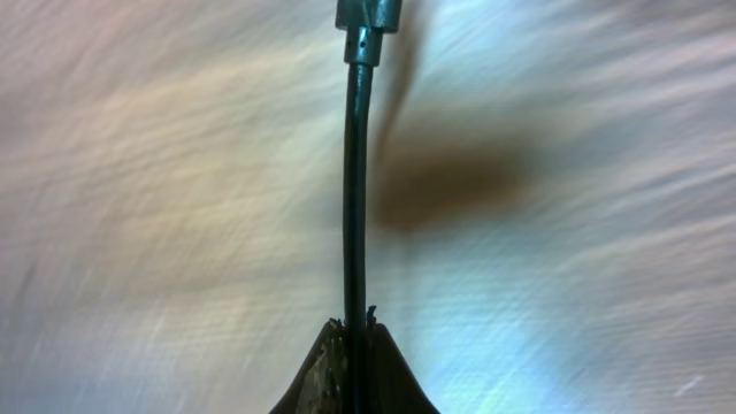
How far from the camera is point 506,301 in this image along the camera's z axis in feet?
0.410

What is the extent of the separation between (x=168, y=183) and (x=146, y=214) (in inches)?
0.68

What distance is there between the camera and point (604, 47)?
10.3 centimetres

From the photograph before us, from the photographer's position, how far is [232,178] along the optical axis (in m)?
0.135

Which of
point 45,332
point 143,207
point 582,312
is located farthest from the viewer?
point 45,332

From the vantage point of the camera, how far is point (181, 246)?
14.7 cm

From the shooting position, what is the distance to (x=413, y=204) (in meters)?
0.124

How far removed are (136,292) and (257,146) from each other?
86mm

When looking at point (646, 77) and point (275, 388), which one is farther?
point (275, 388)

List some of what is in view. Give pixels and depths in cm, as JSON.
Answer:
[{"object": "charger", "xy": [358, 173], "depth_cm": 9.1}]

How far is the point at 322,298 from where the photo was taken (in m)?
0.139

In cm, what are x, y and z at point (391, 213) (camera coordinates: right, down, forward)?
(0.9, 0.3, 12.6)

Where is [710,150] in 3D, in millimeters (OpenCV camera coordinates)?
(97, -16, 104)

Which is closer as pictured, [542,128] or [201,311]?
[542,128]

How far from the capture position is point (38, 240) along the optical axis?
0.528ft

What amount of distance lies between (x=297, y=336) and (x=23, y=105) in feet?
0.466

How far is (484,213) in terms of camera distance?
0.120 m

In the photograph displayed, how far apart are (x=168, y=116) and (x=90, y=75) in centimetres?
3.5
